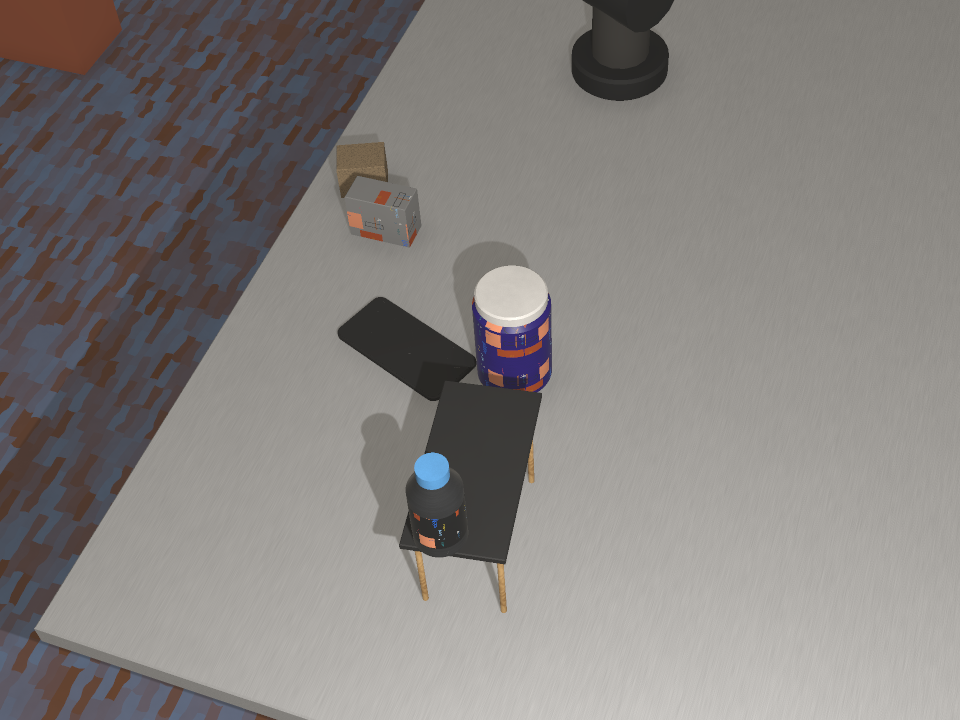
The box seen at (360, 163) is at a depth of 5.6 feet.
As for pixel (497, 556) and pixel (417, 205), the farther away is pixel (417, 205).
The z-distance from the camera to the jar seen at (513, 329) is 4.6 feet.
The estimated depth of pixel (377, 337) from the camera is 5.1 feet.
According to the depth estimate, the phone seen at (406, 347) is 5.1 feet from the camera.
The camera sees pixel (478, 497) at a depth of 4.2 feet.
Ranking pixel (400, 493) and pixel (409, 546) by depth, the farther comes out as pixel (400, 493).
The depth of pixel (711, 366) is 5.0 feet.
